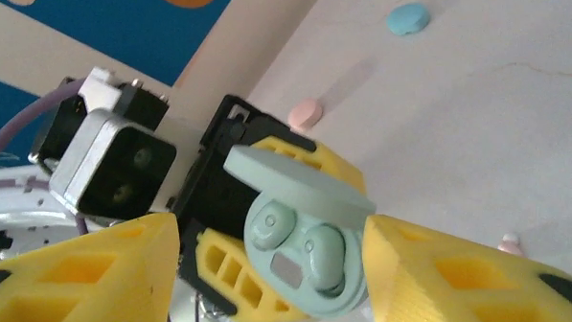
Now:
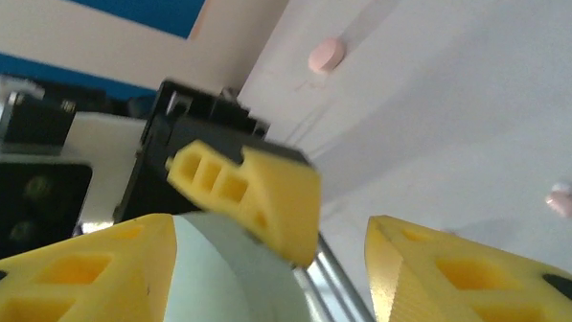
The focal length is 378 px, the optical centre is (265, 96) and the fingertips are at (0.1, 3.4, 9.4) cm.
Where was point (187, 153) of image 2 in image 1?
[262, 144]
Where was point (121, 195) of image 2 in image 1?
[179, 187]
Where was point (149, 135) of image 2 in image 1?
[219, 134]
